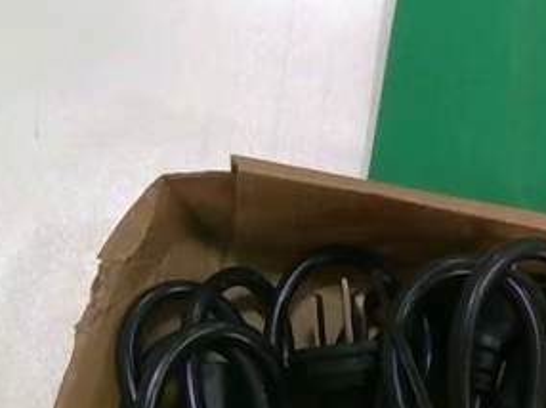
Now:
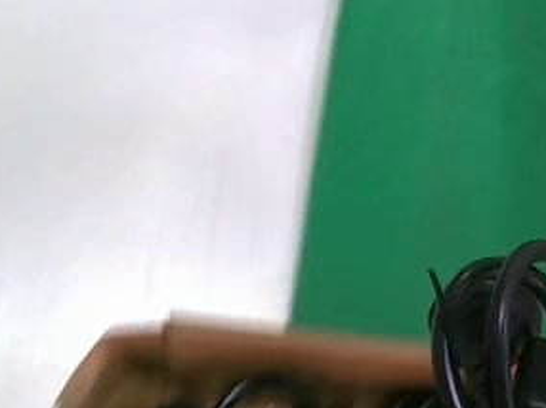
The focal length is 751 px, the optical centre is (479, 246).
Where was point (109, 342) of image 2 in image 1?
[163, 185]
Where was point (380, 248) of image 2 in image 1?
[470, 119]
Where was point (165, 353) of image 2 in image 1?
[228, 202]
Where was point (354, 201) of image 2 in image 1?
[440, 64]
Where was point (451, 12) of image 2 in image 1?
out of view
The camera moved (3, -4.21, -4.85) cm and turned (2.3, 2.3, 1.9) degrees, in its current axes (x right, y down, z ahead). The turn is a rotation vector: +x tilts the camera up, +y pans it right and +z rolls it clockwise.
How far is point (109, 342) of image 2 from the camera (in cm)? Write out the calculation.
In image 1: (163, 185)
Lens distortion: small
With the camera's turn undone = (163, 185) rotated by (-2.3, -2.3, -1.9) degrees = (126, 226)
Disparity in y = 226 − 342 = -116 px
Pixels from centre = 226 − 246 = -20 px
Depth = (focal length × move down − pixels from centre × move ahead) ÷ disparity = (751 × (-4.21) − (-20) × (-4.85)) ÷ (-116) = (-3161.71 − 97) ÷ (-116) = -3258.71 ÷ (-116) = 28.1 cm
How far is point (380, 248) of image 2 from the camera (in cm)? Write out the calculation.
In image 1: (470, 119)
Lens distortion: small
With the camera's turn undone = (470, 119) rotated by (-2.3, -2.3, -1.9) degrees = (436, 151)
Disparity in y = 151 − 248 = -97 px
Pixels from centre = 151 − 246 = -95 px
Depth = (focal length × move down − pixels from centre × move ahead) ÷ disparity = (751 × (-4.21) − (-95) × (-4.85)) ÷ (-97) = (-3161.71 − 460.75) ÷ (-97) = -3622.46 ÷ (-97) = 37.3 cm
